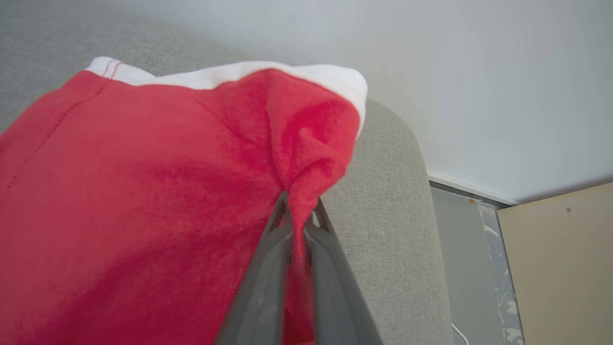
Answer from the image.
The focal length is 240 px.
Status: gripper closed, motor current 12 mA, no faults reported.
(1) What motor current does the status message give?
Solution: 12 mA
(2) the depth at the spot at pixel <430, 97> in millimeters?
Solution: 413 millimeters
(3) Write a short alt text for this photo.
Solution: A dark gripper pinches a piece of red cloth with white trim in front of a grey surface.
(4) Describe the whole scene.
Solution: A red cloth item with a white edge fills much of the left side, and dark gripper jaws are pinching a fold of it. Behind it is a grey, rounded surface that looks upholstered, with a pale wall beyond. A flat beige panel is partly visible on the right.
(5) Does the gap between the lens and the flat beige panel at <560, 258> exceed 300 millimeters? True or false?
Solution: true
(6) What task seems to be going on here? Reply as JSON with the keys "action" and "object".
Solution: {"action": "gripping or handling", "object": "red cloth with white trim"}
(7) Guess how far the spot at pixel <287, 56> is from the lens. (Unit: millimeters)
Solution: 356 millimeters
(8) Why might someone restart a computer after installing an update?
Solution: Restarting lets the computer replace files that were in use and load the updated software.
